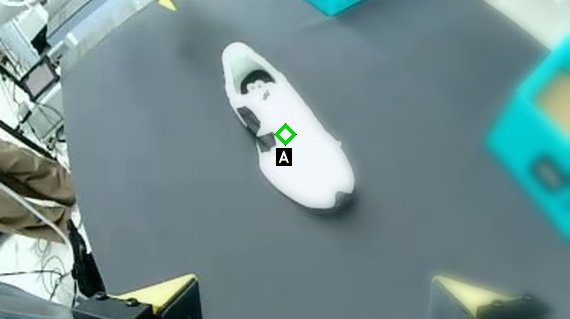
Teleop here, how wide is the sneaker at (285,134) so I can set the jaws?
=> 96 millimetres
